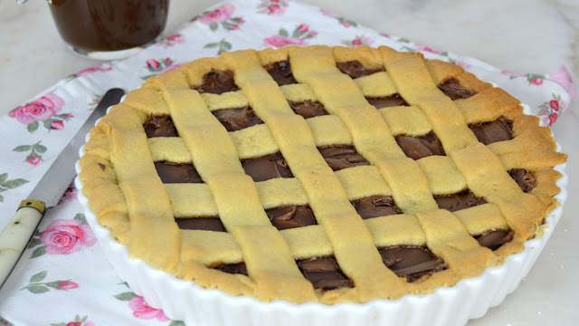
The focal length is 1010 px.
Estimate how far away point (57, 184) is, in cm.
61.4
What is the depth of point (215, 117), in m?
0.61
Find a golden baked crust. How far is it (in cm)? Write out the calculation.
Location: (315, 180)
Edge pixels: (80, 177), (557, 173)
Apparent span = √((557 − 80)² + (177 − 173)²) = 477 px
Physical span ≈ 26.5 cm
Depth = focal length × physical span ÷ apparent span = 1010 × 26.5 ÷ 477 = 56.1 cm
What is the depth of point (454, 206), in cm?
55.6
